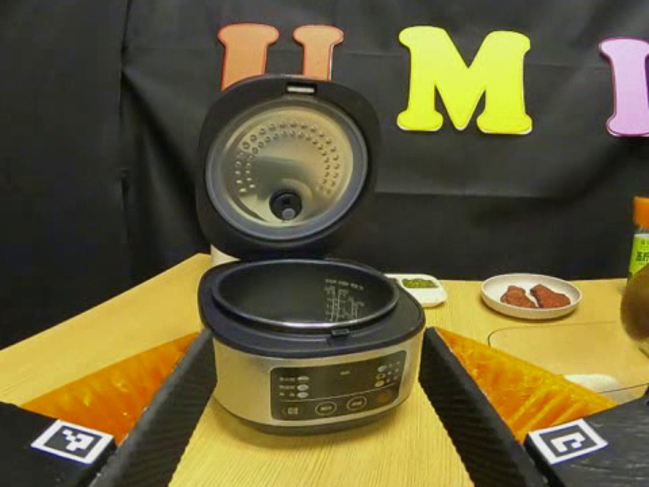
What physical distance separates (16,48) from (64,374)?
73.0cm

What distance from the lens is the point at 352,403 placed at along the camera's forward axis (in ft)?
1.218

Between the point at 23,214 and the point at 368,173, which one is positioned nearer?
the point at 368,173

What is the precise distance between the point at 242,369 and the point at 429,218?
706mm

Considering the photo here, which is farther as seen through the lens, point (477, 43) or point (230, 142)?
point (477, 43)

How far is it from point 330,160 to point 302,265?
14.6 cm

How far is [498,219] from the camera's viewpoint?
37.47 inches

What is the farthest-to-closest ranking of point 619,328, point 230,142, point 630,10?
point 630,10 > point 619,328 > point 230,142

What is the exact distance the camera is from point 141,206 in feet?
3.336

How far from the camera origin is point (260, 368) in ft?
1.129

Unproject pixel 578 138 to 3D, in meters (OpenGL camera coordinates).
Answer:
(0.600, 0.249, -0.862)

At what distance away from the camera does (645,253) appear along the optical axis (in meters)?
0.621

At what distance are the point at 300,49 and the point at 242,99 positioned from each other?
1.826 feet

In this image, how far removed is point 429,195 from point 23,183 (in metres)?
0.903

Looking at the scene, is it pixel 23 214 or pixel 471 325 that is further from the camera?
pixel 23 214

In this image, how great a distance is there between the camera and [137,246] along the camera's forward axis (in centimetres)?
104.5

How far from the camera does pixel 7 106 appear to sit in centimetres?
67.1

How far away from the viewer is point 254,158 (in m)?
0.481

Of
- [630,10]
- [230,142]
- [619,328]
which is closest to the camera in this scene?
[230,142]

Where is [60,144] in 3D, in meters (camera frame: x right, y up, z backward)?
(-0.600, 0.219, -0.819)

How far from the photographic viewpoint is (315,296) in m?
0.518

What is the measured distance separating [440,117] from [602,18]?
1.742 feet

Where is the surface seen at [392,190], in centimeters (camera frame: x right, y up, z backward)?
(15.2, 13.2, -94.5)
